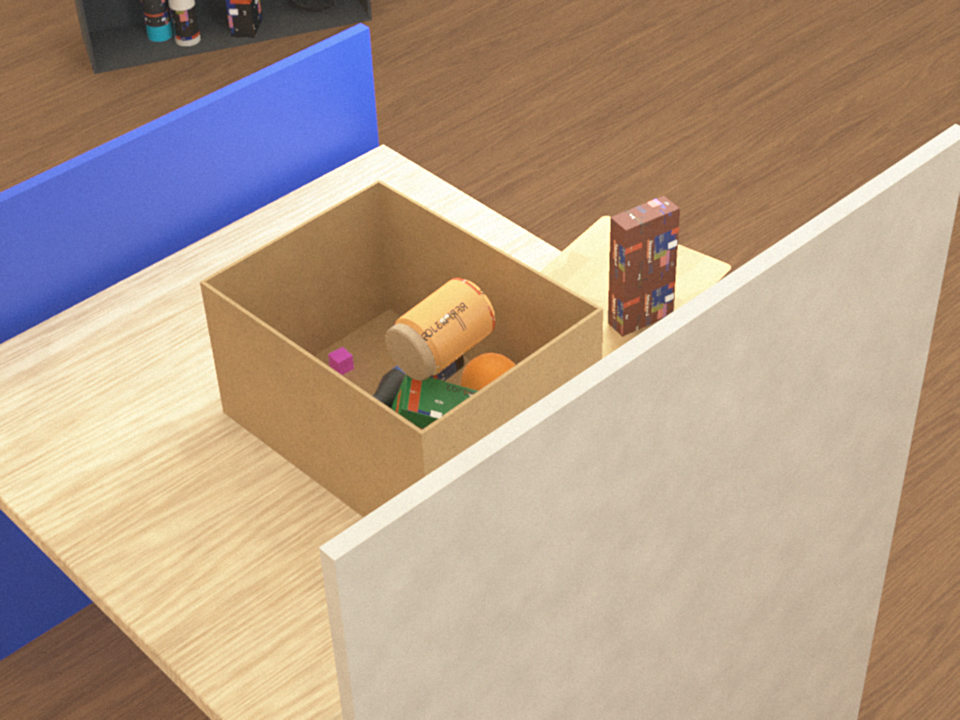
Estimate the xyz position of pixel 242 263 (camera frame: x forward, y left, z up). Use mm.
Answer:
(2071, 298, 121)

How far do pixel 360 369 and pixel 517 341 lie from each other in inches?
9.27

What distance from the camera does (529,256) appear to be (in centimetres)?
241.8

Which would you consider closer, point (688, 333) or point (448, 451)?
point (688, 333)

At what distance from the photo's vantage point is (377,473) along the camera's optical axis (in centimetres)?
194.3

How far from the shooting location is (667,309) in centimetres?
229.1

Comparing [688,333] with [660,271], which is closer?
[688,333]

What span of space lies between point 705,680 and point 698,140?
1956 millimetres

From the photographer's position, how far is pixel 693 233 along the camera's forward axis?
344.7 cm

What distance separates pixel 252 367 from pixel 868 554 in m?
0.83

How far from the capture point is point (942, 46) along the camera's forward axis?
398.5cm

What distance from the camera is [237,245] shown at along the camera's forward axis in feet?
8.07

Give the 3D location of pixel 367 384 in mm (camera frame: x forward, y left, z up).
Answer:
(2211, 151, -33)

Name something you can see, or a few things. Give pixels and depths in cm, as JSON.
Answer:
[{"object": "block", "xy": [341, 361], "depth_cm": 221.2}, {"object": "box", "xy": [642, 265], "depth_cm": 220.9}]

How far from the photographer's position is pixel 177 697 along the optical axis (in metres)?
2.58

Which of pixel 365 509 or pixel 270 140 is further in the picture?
pixel 270 140

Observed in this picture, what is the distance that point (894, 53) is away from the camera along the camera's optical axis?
3967 millimetres

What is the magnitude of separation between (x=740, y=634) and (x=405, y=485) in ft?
1.47
